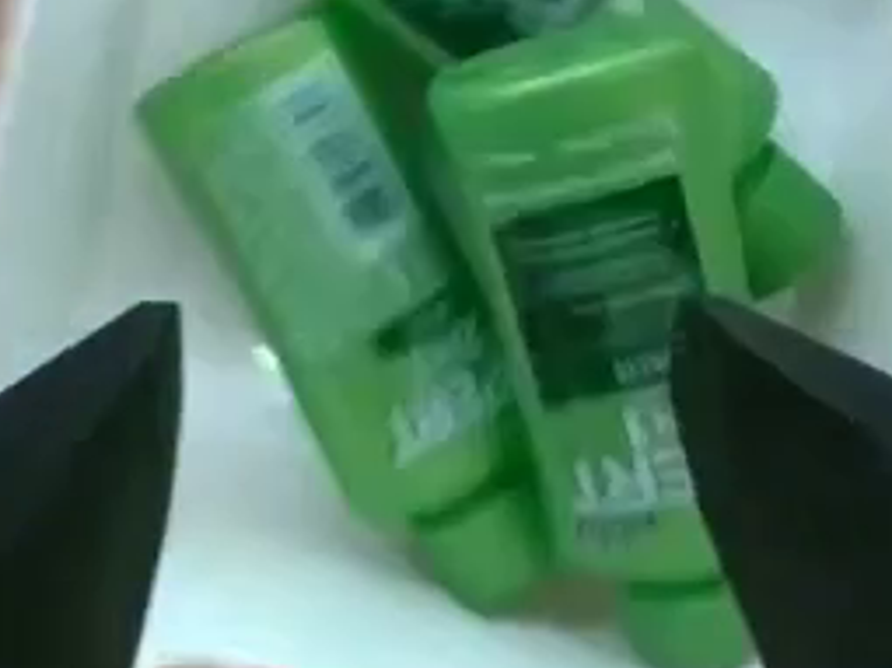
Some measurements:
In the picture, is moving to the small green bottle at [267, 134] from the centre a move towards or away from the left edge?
towards
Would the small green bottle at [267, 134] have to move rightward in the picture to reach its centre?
yes
